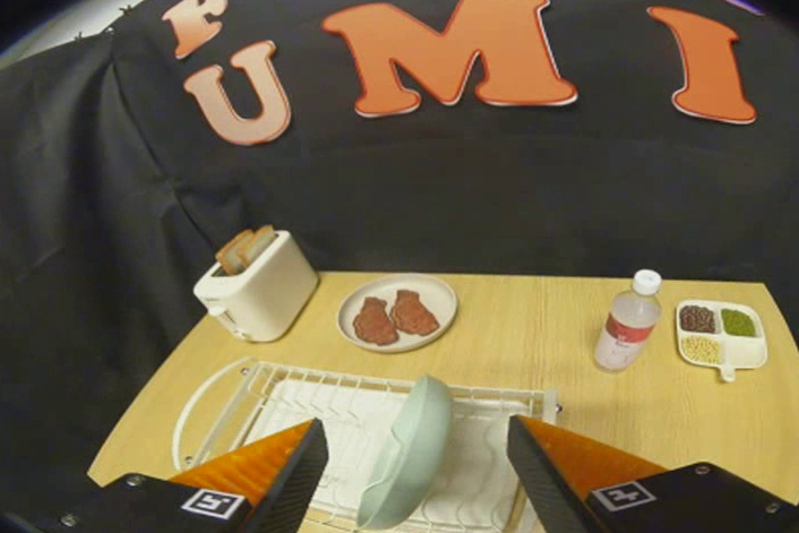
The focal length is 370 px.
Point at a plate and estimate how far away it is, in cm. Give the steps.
Location: (439, 299)
Opposite edges: (337, 323), (456, 303)
Size in the image = √((456 - 337)² + (323 - 303)²) = 121 px
Actual size ≈ 19.5 cm
Distance = focal length · actual size / size in the image = 370 · 19.5 / 121 = 59.6 cm
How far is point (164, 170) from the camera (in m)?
0.762
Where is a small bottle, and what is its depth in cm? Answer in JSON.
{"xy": [635, 310], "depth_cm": 33.1}
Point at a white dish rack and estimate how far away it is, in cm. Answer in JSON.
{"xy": [474, 514], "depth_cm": 32.5}
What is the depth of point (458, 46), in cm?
39.2
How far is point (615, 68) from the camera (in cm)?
33.8
